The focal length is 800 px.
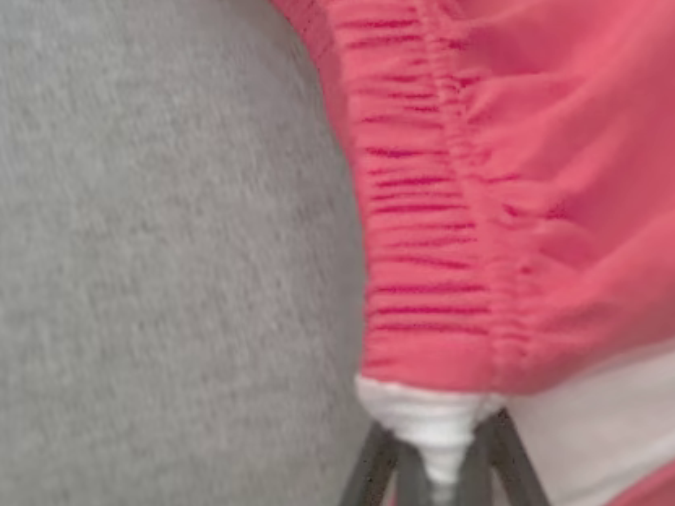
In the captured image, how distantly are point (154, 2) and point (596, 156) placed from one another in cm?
10.9

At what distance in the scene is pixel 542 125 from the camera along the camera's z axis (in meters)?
0.13

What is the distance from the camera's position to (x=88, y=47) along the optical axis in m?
0.18

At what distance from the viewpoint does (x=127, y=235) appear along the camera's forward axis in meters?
0.15

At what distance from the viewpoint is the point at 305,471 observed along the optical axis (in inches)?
5.21

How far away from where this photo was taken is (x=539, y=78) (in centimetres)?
14.1

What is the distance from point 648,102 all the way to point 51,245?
0.11 meters

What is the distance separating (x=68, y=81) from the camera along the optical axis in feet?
0.57

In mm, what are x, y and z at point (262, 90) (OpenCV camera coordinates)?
(-15, -34, 178)

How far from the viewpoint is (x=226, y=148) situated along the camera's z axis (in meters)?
0.17

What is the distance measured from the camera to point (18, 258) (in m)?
0.15

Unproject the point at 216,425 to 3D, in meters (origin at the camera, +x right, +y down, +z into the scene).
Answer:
(-0.020, 0.029, 0.135)

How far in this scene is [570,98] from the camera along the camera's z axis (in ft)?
0.46

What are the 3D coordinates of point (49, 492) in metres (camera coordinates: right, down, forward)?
(-0.045, 0.038, 0.127)

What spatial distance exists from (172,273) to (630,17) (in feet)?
0.34

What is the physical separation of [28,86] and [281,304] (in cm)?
7.1
